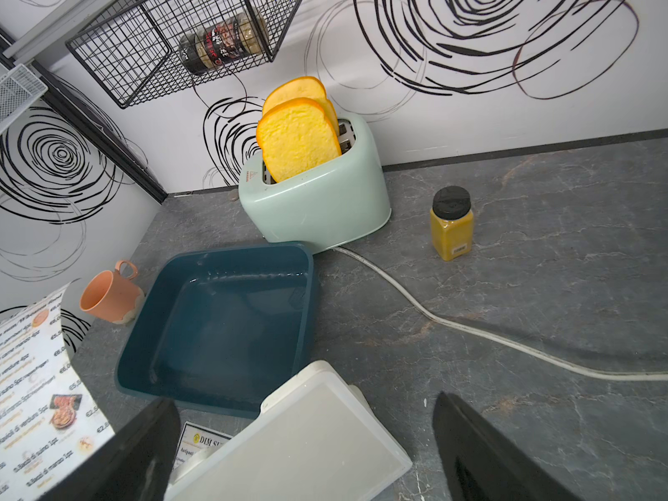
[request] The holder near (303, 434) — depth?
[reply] 225 mm.
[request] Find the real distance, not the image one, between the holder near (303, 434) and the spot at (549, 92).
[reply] 546 mm.
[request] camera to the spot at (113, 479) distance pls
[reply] 60 mm.
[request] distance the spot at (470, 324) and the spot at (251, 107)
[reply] 551 mm.
